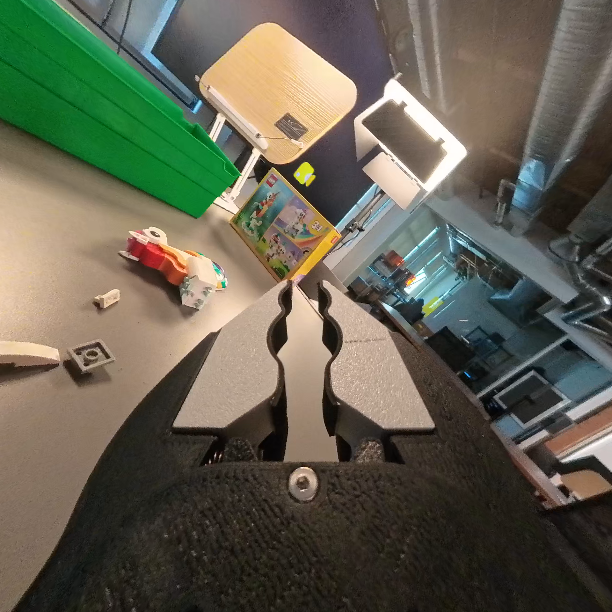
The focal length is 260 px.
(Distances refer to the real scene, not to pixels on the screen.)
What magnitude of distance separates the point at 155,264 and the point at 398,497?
25.8 centimetres

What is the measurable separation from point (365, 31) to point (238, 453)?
2.059 metres

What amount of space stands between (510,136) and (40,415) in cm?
452.3

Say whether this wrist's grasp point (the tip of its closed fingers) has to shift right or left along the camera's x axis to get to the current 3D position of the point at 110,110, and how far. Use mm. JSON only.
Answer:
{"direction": "left", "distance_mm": 211}

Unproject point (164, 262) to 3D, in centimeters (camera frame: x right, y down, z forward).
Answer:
(-13.2, -4.1, 24.1)

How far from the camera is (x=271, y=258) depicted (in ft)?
1.611

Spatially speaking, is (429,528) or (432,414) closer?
(429,528)

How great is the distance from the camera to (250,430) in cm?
6.8

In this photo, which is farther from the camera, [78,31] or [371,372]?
[78,31]

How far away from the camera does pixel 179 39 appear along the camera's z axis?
108.2 centimetres

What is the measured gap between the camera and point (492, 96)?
2.868m

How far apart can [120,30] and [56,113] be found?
271.0cm

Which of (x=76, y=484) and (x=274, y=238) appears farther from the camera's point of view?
(x=274, y=238)

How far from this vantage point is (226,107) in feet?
1.799

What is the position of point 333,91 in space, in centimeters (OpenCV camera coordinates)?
(5.8, -44.8, 53.7)

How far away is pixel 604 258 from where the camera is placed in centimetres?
325.5

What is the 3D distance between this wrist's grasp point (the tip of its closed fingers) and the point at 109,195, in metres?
0.283

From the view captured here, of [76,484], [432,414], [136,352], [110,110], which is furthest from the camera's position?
[110,110]

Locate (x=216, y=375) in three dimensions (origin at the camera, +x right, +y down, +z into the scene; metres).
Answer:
(-0.027, 0.021, 0.079)

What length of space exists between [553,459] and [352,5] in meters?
5.282

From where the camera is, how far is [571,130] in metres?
2.093

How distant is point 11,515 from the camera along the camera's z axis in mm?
91

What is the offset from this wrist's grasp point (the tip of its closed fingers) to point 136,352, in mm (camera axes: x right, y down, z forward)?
(-113, 45, 19)

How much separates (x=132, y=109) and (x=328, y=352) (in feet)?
1.280

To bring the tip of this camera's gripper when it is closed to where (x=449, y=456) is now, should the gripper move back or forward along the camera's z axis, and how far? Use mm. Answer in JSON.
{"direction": "back", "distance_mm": 95}

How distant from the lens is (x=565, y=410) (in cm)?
455.6

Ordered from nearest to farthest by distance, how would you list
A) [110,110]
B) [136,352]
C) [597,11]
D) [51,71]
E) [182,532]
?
[182,532], [136,352], [51,71], [110,110], [597,11]
